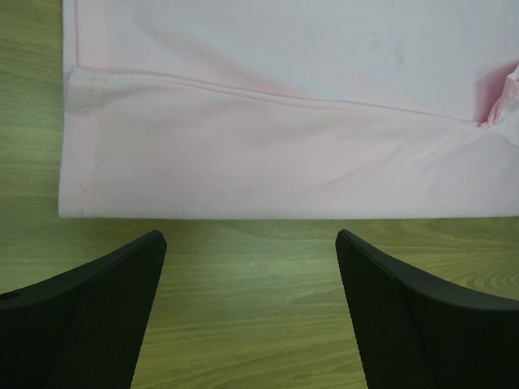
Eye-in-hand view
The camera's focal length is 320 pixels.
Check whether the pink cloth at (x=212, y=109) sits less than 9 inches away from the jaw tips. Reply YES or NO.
YES
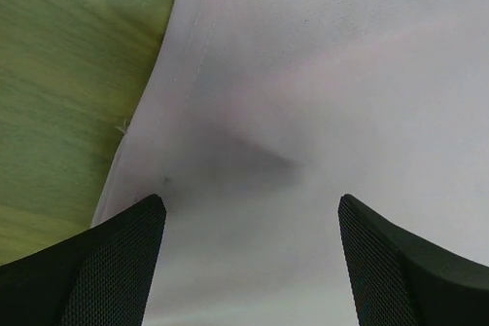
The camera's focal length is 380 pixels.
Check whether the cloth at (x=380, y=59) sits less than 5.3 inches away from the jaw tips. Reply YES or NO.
YES
